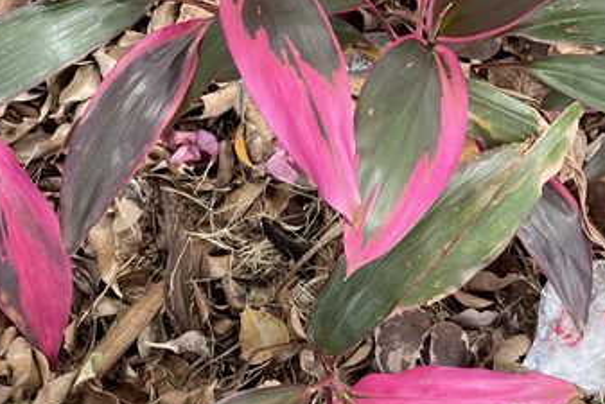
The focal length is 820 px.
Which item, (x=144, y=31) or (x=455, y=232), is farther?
(x=144, y=31)

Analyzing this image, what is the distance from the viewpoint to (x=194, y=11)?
1.14 metres

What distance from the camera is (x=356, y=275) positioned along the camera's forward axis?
2.41 feet

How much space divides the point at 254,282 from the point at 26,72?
57 centimetres

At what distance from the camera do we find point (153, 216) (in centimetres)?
116

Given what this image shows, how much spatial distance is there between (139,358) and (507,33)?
733mm

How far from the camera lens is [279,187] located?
3.75ft

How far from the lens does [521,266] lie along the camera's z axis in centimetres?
108

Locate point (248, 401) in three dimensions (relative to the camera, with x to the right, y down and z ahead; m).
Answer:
(-0.04, 0.17, 0.73)

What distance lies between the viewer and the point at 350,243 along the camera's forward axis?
1.71 feet

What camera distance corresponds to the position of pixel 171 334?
3.80ft

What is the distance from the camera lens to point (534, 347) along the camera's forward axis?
106cm

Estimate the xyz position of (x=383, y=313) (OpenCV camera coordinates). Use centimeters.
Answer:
(7, 10, 73)

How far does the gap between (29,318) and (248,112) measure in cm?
37

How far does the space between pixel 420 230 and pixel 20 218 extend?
40 cm

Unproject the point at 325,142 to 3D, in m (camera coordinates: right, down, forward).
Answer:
(0.02, -0.04, 0.50)

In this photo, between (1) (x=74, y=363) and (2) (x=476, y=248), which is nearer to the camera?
(2) (x=476, y=248)

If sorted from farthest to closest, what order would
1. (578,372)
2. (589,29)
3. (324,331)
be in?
1. (578,372)
2. (324,331)
3. (589,29)

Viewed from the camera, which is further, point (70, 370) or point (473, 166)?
point (70, 370)

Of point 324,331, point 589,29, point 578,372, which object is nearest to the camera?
point 589,29

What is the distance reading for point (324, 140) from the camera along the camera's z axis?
504 millimetres

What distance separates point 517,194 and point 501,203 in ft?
0.06

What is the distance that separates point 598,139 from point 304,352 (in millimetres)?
488
